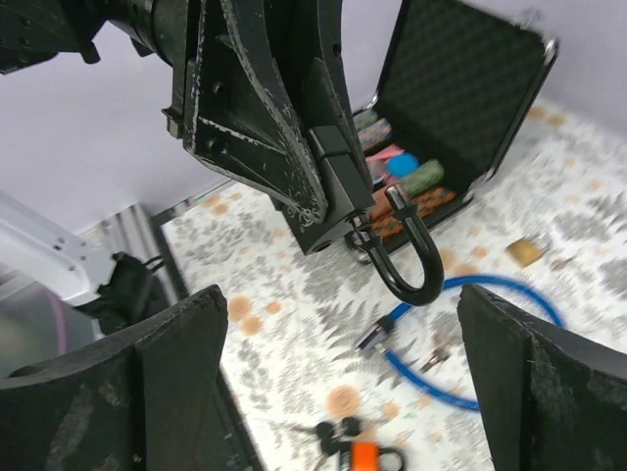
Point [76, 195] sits 79 cm from the camera.
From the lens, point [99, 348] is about 9 cm away.
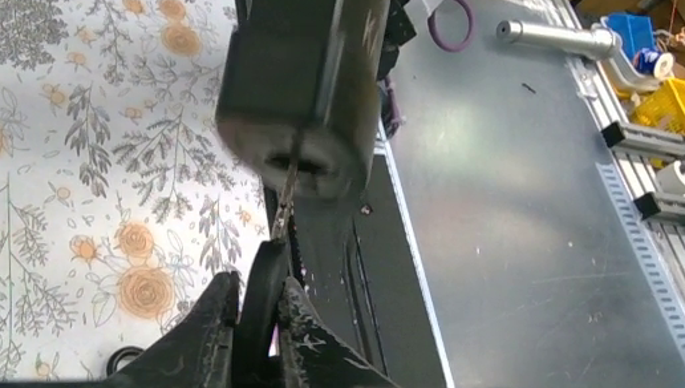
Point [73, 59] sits 47 cm from the camera.
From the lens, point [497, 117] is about 73 cm away.
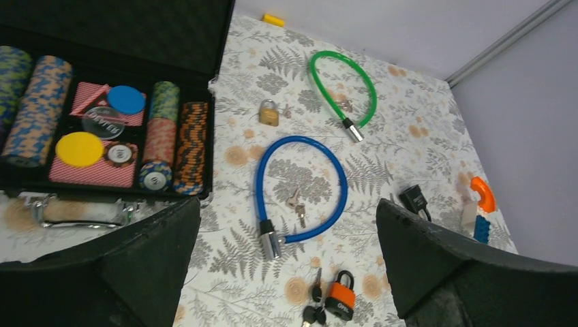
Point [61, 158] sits 36 cm from the camera.
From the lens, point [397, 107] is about 77 cm away.
